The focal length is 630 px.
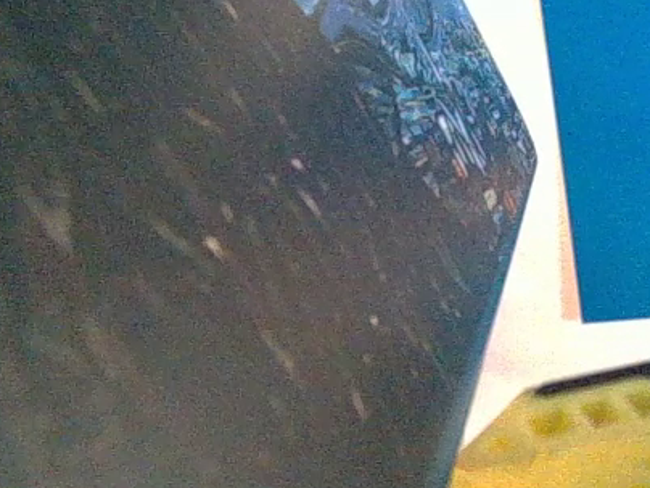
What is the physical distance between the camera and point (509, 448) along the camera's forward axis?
0.446ft

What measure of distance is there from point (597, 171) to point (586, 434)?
45.1 cm

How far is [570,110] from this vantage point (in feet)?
1.743

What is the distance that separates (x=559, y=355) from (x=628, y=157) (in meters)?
0.190

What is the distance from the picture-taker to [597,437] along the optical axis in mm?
135

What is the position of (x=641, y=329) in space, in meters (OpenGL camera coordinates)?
(0.281, -0.076, -0.566)

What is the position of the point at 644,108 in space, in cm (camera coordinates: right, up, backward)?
(26.0, 11.0, -51.7)

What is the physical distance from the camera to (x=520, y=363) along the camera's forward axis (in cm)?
60.5

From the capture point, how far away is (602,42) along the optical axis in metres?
0.511

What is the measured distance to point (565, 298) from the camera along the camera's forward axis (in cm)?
57.7

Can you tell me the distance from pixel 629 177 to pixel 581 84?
89mm

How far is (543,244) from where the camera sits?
0.568 m

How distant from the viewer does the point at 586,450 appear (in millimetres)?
132

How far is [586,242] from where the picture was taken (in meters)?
0.558

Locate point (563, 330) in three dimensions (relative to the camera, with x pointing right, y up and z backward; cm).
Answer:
(21.9, -8.0, -58.5)
